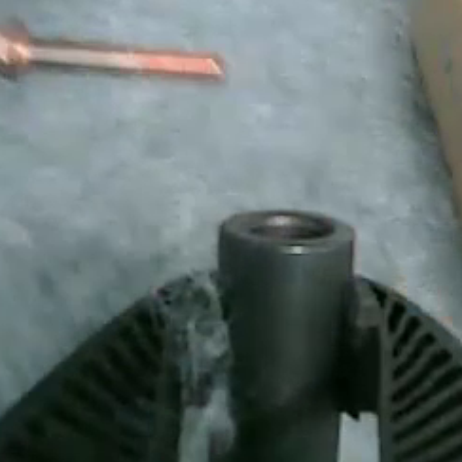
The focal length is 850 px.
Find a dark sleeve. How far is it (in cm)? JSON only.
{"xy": [281, 258], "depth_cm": 10.8}
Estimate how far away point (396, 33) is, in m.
0.315
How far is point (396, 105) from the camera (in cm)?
28.8
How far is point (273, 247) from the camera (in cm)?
10.8
